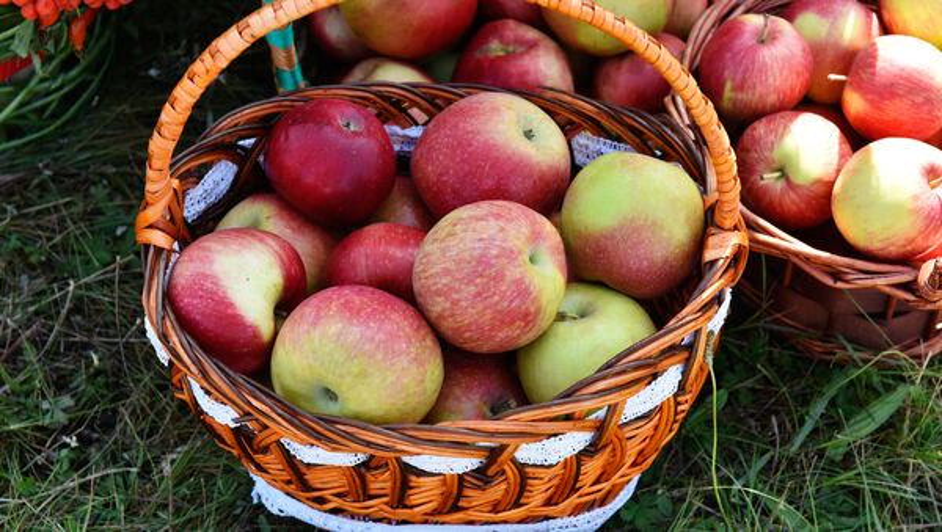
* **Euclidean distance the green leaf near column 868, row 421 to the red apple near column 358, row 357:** 30.9cm
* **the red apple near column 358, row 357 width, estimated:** 7.5cm
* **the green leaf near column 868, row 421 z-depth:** 81.9cm
